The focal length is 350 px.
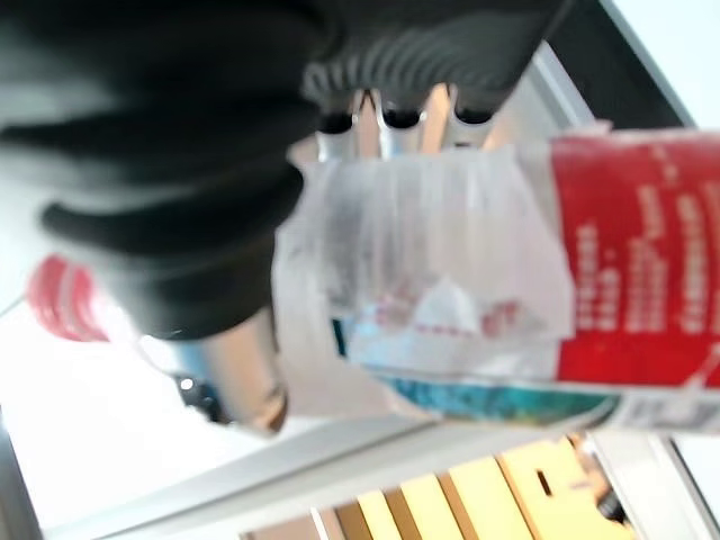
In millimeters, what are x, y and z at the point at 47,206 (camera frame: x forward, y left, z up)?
(57, 48, 13)

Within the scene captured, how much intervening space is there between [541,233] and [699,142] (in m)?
0.058

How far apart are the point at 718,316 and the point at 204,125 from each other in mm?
111

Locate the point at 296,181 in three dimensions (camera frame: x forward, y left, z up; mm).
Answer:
(70, 9, 21)

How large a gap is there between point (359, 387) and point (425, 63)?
9.5 cm

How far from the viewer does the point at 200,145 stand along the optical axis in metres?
0.048

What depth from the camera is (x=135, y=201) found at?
0.052 meters

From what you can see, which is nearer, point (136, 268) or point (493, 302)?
point (136, 268)

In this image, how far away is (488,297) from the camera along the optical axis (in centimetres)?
9.5

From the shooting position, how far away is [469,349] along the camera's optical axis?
0.320 feet

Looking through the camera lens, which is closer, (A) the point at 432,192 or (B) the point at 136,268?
(B) the point at 136,268

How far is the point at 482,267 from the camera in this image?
10.0cm

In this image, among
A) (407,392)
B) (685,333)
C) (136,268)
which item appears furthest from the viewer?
(407,392)

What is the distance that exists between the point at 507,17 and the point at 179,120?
0.216 ft

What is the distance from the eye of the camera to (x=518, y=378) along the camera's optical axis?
0.316 feet

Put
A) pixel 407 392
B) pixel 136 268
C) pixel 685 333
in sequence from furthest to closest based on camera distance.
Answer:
pixel 407 392, pixel 685 333, pixel 136 268

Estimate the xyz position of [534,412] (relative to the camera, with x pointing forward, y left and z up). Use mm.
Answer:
(98, -53, -34)

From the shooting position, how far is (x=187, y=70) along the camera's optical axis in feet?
0.146

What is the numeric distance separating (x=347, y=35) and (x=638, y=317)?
0.089m

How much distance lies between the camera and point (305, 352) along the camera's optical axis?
12.1 cm

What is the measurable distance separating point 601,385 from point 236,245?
9.4cm

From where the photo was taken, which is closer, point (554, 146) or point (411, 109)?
point (554, 146)

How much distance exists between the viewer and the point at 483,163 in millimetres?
99
